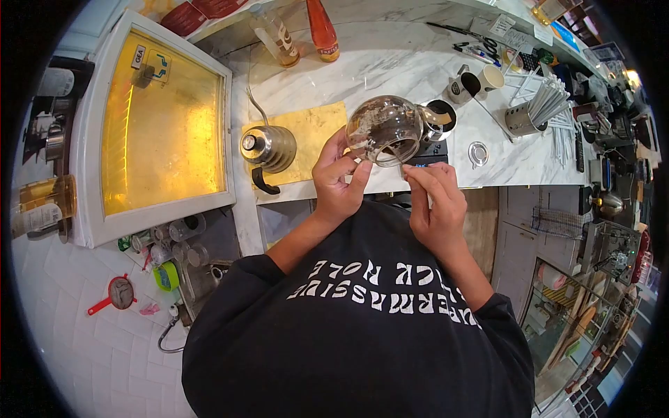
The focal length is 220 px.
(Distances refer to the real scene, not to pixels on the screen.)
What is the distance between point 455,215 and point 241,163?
23.27 inches

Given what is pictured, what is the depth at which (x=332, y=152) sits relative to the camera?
0.302 m

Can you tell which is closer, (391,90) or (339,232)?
(339,232)

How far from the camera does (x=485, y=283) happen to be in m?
0.302

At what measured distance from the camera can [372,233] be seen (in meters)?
0.336

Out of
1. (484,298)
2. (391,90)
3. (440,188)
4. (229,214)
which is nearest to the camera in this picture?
(440,188)

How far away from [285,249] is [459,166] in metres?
0.511

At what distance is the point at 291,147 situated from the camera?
54.4cm

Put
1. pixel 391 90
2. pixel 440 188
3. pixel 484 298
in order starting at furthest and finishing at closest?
pixel 391 90 → pixel 484 298 → pixel 440 188

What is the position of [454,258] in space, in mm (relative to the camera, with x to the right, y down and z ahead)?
(166, 60, 275)

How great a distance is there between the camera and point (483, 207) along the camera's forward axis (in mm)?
1331

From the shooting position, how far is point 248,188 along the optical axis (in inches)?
23.55

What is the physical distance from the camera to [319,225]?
351mm

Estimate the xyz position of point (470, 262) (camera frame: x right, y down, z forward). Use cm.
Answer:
(20.9, 7.3, 29.0)

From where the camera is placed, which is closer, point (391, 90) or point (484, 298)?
point (484, 298)

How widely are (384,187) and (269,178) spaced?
1.061 feet

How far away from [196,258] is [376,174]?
60.1 centimetres

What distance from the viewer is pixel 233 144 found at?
579mm

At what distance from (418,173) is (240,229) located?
1.881 ft

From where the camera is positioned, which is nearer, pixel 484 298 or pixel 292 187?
pixel 484 298

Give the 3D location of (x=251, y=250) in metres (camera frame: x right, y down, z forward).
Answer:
(-0.279, 0.105, 0.637)

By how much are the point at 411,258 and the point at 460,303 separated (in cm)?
9.6

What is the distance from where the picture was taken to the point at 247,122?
56.4 centimetres
